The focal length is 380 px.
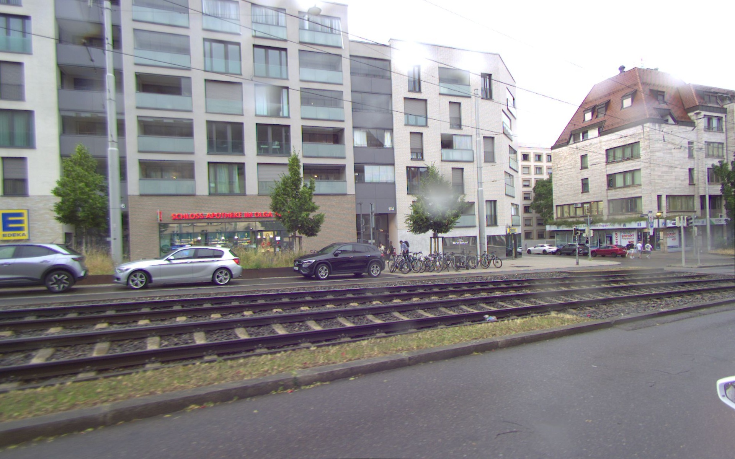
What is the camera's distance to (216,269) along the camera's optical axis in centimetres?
1413

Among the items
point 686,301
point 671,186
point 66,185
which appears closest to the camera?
point 686,301

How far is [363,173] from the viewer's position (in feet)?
103

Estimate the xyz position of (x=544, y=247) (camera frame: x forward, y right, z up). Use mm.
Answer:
(51496, 23744, -2004)

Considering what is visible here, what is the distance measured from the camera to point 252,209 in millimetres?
27981

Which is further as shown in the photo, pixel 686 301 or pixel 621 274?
pixel 621 274

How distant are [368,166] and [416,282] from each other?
65.9 feet

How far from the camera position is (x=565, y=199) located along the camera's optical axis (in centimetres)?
5452

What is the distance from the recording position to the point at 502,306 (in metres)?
9.23

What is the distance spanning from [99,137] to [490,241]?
202 feet

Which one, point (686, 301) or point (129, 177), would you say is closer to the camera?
point (686, 301)

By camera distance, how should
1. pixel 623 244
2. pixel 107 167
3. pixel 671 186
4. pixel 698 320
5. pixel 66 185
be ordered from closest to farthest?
1. pixel 698 320
2. pixel 107 167
3. pixel 66 185
4. pixel 623 244
5. pixel 671 186

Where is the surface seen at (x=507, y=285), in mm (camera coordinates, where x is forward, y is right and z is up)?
(12534, 4545, -1703)

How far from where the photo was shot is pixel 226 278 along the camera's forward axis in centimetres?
1442

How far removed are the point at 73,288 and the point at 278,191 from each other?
1067 centimetres

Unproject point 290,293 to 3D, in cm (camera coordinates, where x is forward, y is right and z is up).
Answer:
(1042, -220, -163)

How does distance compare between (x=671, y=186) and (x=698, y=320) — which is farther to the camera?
(x=671, y=186)

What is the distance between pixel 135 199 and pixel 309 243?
1223 centimetres

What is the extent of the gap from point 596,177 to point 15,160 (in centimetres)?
5832

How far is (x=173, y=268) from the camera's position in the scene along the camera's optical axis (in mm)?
13463

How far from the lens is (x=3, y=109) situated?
2332 centimetres

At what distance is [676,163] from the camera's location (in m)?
45.6

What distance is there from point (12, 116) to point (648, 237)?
56.7 metres
